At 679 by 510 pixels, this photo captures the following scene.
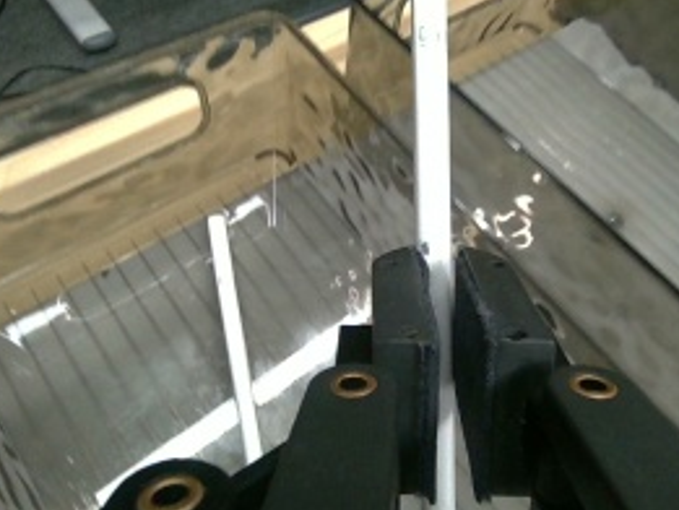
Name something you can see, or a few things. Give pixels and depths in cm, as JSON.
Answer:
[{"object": "bin", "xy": [81, 144], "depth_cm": 20.4}]

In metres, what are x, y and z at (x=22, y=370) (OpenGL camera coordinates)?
(-0.115, -0.042, -0.215)

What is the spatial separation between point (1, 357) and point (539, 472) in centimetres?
20.9

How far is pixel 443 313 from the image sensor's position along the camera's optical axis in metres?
0.10

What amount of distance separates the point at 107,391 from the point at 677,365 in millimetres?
201

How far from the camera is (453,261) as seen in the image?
0.350 feet

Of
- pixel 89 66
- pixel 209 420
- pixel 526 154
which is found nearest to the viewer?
pixel 526 154

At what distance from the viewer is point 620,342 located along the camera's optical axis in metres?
0.20

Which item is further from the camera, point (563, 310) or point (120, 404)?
point (120, 404)

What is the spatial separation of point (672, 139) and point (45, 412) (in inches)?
12.77

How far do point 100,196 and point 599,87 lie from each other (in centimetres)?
26.7

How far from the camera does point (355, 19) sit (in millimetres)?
223

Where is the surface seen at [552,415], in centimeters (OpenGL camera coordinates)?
(2.6, -1.9, -6.6)

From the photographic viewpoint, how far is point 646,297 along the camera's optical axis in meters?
0.17

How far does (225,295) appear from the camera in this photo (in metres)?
0.23

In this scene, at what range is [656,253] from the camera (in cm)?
26.0

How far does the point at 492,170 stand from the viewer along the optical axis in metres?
0.20

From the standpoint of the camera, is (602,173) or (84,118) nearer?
(84,118)
